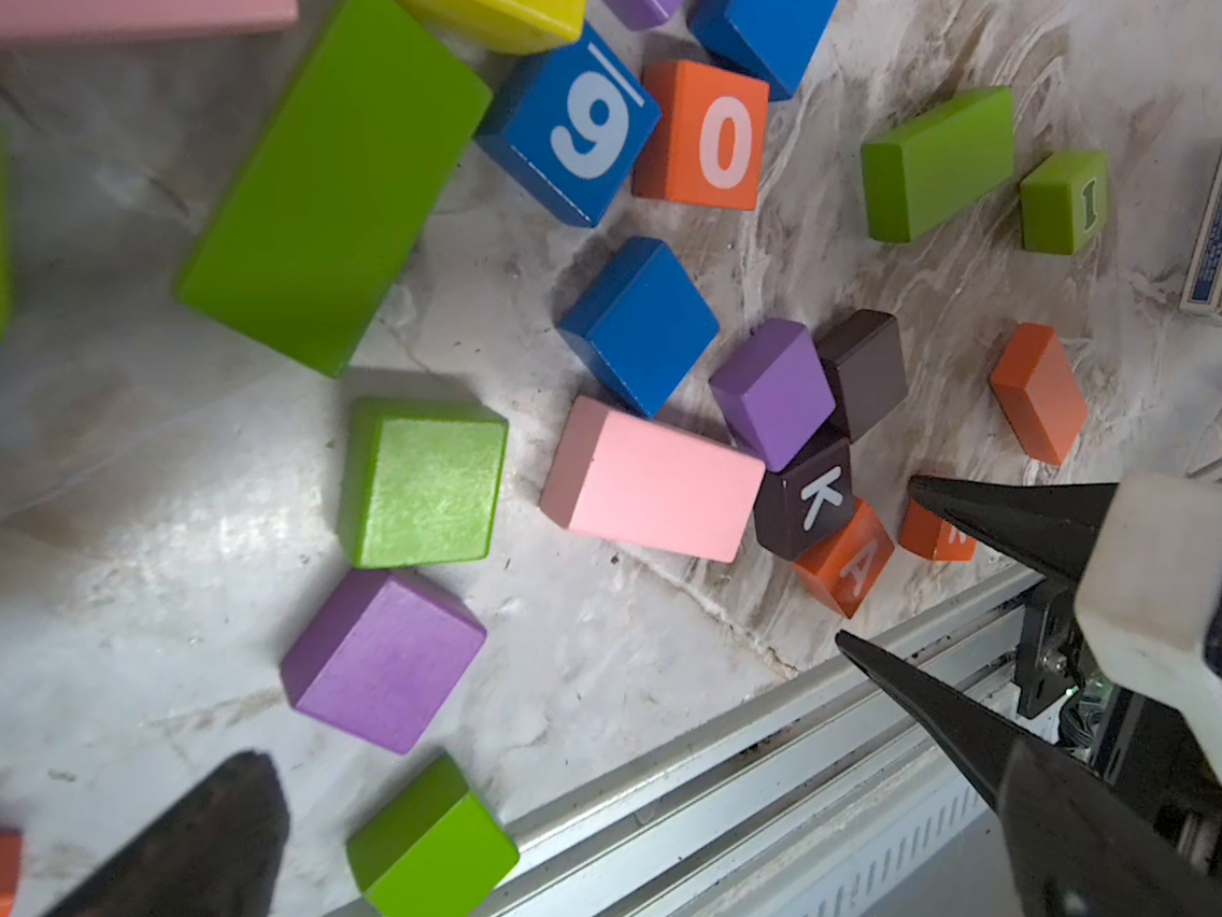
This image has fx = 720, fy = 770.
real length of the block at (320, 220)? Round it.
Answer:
2 inches.
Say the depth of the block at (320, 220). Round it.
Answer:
5 inches.
